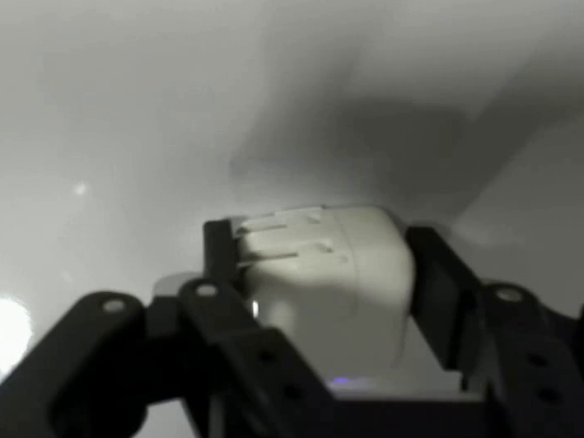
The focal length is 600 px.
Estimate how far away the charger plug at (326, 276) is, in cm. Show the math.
Real span ~ 4.5 cm
Edge pixels: (324, 207), (330, 376)
Span in the image = sqrt((330 - 324)**2 + (376 - 207)**2) = 169 px
Distance = focal length * real span / span in the image = 600 * 4.5 / 169 = 16.0 cm
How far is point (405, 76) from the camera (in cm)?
15.5
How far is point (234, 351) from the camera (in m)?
0.097
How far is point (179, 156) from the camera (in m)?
0.168
